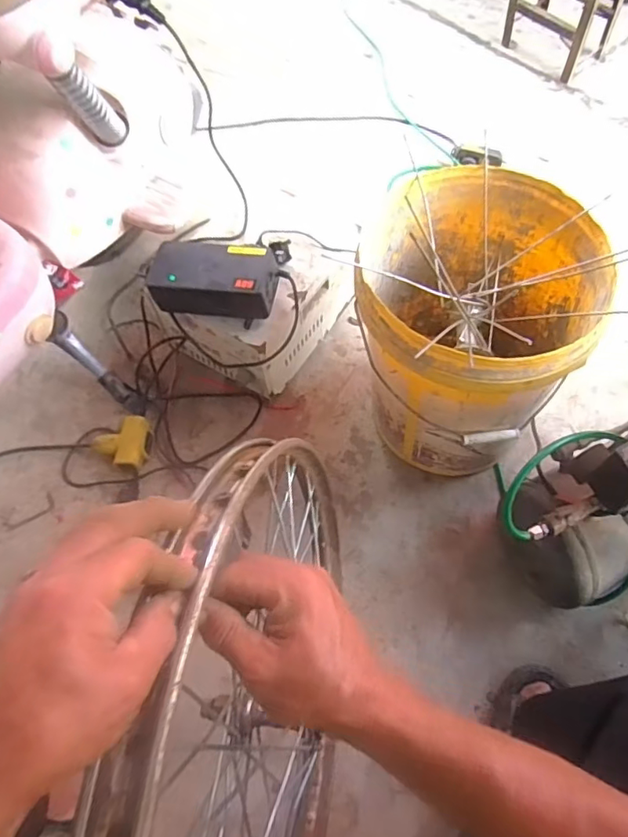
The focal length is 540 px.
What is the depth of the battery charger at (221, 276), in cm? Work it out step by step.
Opposite edges: (146, 274), (278, 286)
Real span ~ 19.3 cm
Span in pixels = sqrt((278 - 146)**2 + (286 - 274)**2) = 133 px
Distance = focal length * real span / span in pixels = 540 * 19.3 / 133 = 78.4 cm
